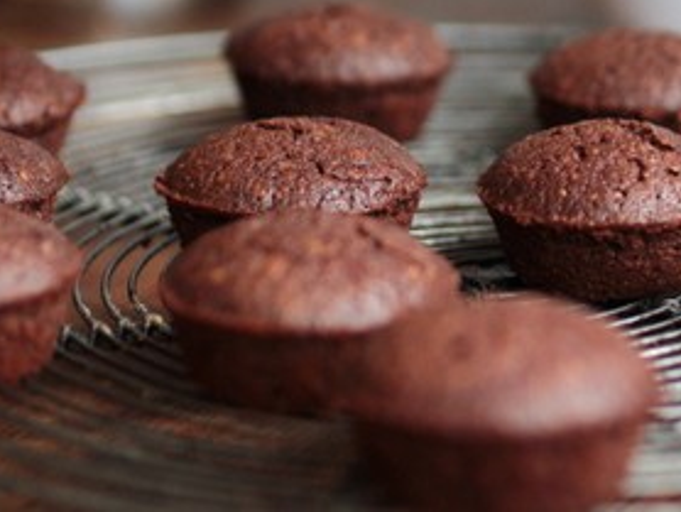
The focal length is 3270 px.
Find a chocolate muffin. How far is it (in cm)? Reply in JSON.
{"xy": [295, 304], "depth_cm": 55.1}
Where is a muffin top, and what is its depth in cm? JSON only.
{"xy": [503, 371], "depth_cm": 51.8}
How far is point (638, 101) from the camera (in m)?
0.678
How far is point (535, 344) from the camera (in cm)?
52.2
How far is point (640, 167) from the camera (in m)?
0.610
